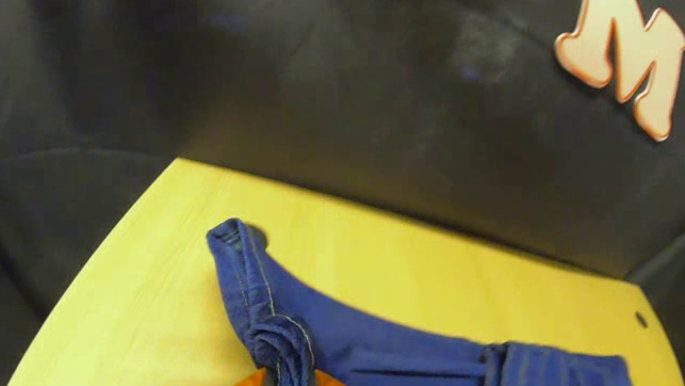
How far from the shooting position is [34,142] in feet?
1.129

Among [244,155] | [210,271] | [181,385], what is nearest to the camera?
[181,385]

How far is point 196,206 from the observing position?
39.0 cm

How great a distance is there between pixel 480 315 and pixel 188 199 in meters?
0.414

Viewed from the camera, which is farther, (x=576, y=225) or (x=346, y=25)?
(x=576, y=225)

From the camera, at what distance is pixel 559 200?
46.0 cm

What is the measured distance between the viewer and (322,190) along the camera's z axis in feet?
1.605

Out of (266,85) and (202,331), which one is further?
(266,85)

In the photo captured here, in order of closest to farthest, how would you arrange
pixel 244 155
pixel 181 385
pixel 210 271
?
pixel 181 385
pixel 210 271
pixel 244 155

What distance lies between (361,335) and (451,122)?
0.295 m

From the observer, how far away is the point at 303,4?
0.305 metres

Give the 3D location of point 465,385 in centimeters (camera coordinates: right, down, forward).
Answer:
(12.4, 19.9, 26.0)

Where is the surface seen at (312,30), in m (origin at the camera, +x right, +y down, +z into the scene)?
(-0.025, -0.199, 0.327)

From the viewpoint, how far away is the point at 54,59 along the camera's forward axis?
0.300 meters

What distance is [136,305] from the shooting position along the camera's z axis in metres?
0.250

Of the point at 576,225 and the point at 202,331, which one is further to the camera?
the point at 576,225

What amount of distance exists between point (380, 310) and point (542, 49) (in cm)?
39.4

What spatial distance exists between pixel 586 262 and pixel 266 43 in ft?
2.391

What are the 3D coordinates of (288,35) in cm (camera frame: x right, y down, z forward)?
(-5.2, -19.5, 33.1)

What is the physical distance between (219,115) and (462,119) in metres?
0.301

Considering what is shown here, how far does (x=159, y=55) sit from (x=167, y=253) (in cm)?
26.6

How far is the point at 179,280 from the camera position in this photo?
292 mm

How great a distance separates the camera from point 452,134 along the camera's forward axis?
0.411 m
